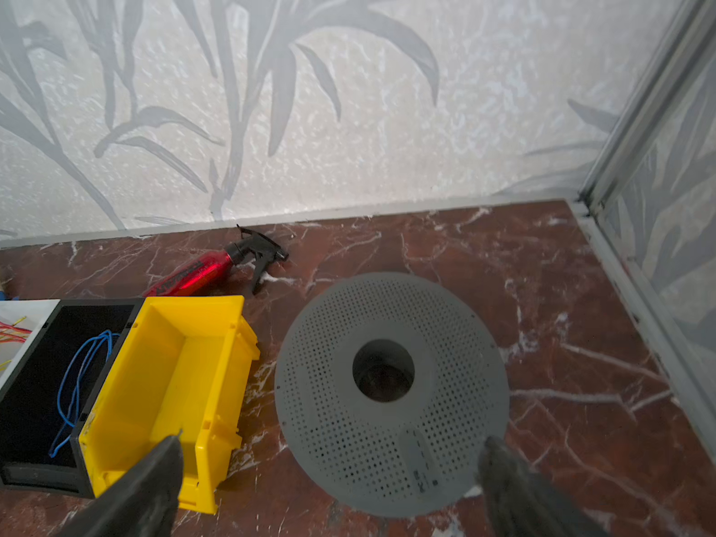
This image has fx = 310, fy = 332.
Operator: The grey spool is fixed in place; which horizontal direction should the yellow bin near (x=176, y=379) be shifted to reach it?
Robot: right
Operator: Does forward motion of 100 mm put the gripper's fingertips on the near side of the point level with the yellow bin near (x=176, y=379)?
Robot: Yes
